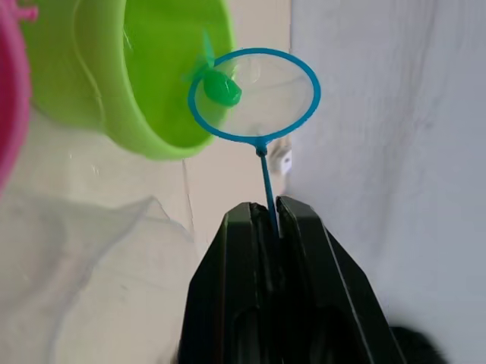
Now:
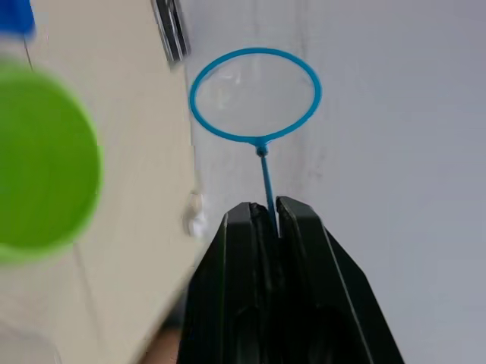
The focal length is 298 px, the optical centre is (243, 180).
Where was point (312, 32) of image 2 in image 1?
out of view
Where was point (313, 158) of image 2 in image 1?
[430, 108]
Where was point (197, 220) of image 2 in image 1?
[285, 159]
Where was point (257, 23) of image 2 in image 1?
out of view
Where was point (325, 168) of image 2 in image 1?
[442, 123]
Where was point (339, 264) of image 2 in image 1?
on the gripper
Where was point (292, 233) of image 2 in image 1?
on the gripper
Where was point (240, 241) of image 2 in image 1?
on the gripper
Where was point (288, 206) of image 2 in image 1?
on the gripper
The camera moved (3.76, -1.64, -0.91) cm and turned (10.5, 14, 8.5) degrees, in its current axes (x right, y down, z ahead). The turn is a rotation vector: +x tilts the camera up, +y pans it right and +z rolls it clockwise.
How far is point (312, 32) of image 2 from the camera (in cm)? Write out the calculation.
Match in image 1: out of view, so can't triangulate
Depth ≈ 55.8 cm
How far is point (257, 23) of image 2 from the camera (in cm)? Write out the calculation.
Match in image 1: out of view, so can't triangulate
Depth ≈ 56.8 cm
